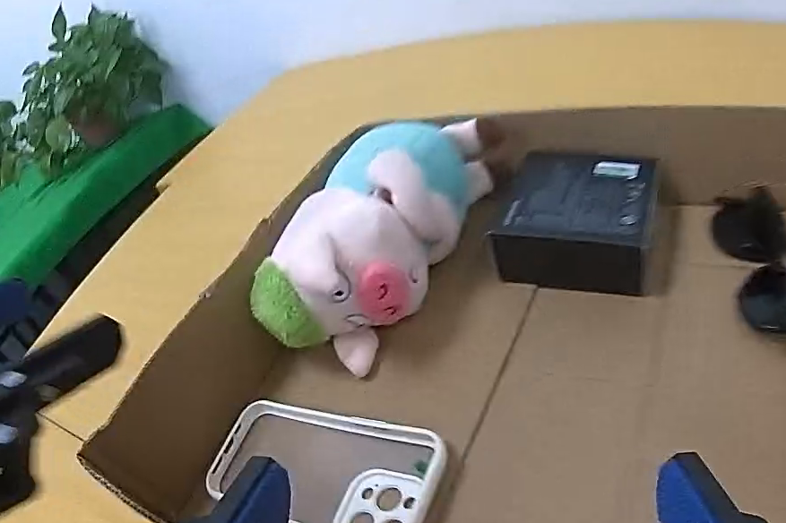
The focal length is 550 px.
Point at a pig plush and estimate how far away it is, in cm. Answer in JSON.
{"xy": [372, 235], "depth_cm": 31.7}
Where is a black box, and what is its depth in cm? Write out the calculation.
Location: (583, 222)
Edges: (501, 214), (656, 228)
Apparent size = √((656 − 501)² + (228 − 214)²) = 156 px
Real size ≈ 9.9 cm
Depth = focal length × real size / apparent size = 550 × 9.9 / 156 = 34.9 cm
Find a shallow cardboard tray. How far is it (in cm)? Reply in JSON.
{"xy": [650, 406], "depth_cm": 28.1}
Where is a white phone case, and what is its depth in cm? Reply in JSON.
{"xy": [336, 477], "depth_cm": 29.8}
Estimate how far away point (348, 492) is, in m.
0.285
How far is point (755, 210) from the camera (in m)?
0.341
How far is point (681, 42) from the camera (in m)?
0.622
